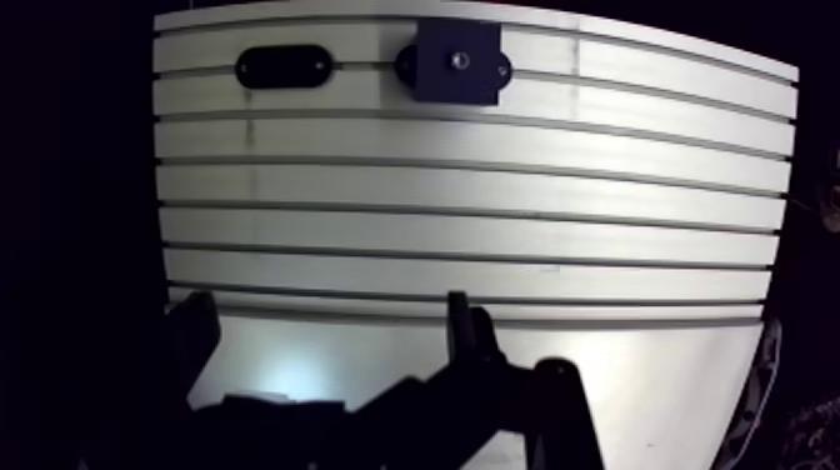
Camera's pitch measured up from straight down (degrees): 14
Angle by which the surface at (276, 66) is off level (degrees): 9
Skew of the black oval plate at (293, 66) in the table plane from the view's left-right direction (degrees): 4
